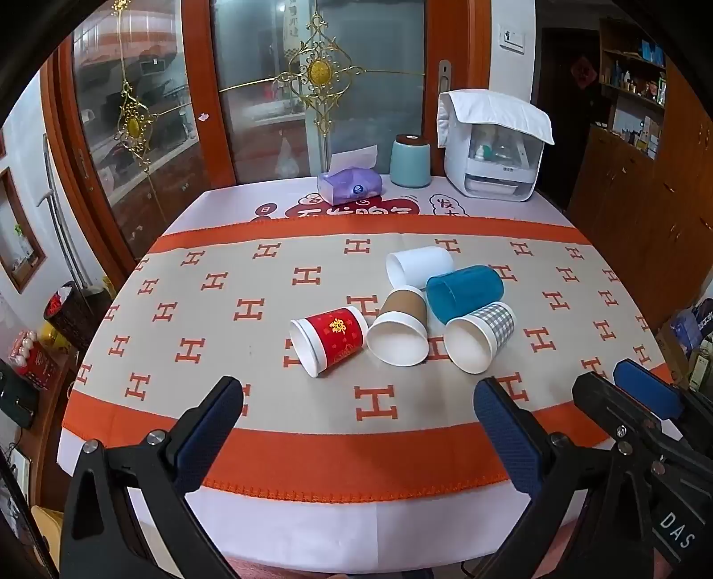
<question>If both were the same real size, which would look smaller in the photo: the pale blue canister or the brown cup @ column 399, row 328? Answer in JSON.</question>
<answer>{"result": "the pale blue canister"}</answer>
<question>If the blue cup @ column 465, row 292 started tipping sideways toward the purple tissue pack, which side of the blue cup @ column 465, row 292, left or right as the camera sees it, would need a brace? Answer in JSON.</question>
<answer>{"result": "left"}</answer>
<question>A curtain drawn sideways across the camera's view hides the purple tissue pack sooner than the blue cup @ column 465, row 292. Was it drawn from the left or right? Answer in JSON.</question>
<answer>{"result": "left"}</answer>
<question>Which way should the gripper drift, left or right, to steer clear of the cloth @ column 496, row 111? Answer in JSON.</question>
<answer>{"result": "left"}</answer>
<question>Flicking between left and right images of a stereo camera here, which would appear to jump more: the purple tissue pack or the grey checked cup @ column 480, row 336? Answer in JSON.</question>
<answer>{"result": "the grey checked cup"}</answer>
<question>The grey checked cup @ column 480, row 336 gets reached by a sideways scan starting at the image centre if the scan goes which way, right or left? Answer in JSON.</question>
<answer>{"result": "right"}</answer>
